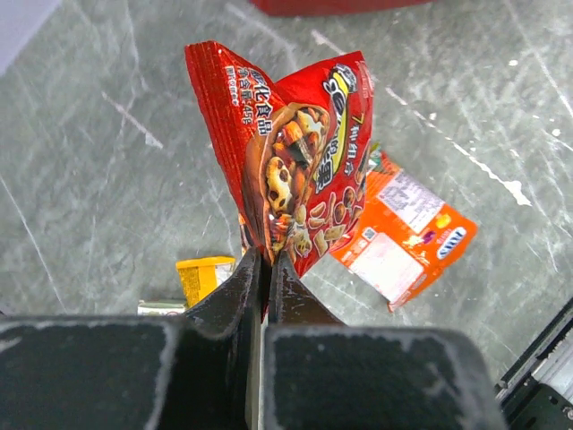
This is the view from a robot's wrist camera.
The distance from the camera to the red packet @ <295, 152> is 12.7cm.
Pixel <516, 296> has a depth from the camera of 40.1cm.
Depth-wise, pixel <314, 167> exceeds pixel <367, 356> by 10.9cm.
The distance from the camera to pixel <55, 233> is 43.1cm.
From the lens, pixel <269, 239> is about 12.8cm away.
